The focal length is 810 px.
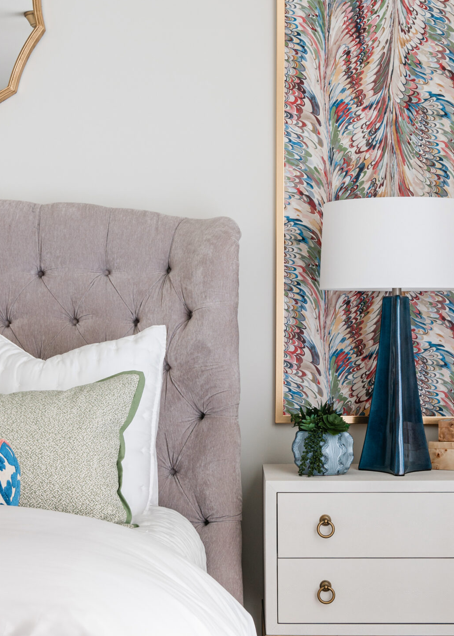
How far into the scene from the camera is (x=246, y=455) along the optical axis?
2305 mm

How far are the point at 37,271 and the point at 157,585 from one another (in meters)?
1.23

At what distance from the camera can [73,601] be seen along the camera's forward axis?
961 mm

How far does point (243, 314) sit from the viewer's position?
2.32 m

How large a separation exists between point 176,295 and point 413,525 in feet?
2.71

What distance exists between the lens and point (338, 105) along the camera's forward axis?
231 centimetres

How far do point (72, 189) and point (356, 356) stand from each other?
943 millimetres

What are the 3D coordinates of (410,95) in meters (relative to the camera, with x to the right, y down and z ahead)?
(0.53, -0.64, 2.31)

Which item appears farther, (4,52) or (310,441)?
(4,52)

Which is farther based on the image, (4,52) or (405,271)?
(4,52)

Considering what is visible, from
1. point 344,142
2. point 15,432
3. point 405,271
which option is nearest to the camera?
point 15,432

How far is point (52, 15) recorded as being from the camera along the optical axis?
2.36m

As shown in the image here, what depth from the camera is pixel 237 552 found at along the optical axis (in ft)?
6.62

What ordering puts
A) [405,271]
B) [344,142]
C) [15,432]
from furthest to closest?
1. [344,142]
2. [405,271]
3. [15,432]

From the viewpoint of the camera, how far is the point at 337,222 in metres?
2.05

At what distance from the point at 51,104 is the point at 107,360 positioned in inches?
34.1

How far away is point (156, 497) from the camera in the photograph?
6.54 ft

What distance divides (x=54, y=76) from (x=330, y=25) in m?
0.80

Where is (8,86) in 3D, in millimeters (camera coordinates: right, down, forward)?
(-620, -656, 2344)

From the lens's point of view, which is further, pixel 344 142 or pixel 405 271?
pixel 344 142

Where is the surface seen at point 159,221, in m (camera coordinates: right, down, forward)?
(-0.18, -0.26, 2.18)

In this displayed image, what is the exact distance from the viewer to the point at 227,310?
6.88 feet

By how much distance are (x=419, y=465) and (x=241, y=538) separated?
0.52 metres
